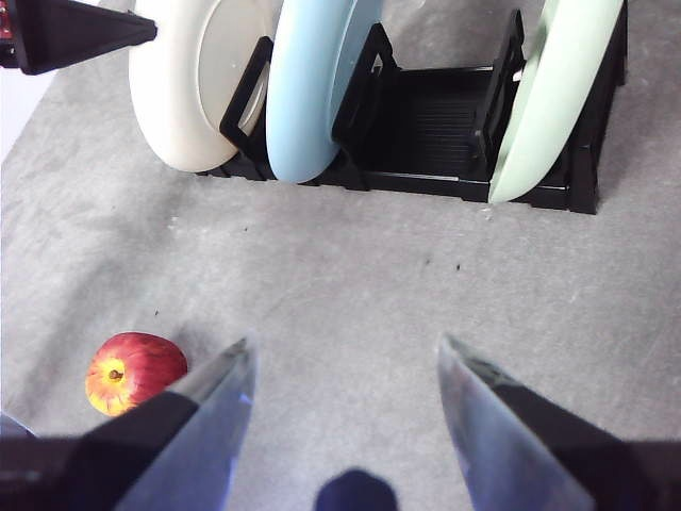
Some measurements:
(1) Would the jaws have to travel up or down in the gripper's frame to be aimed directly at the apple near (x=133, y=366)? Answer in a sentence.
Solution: In the gripper frame, pointing straight at the apple near (x=133, y=366) requires the gripper to move down.
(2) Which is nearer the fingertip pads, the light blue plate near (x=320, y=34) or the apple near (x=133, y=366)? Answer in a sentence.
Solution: Of the light blue plate near (x=320, y=34) and the apple near (x=133, y=366), the fingers are closer to the light blue plate.
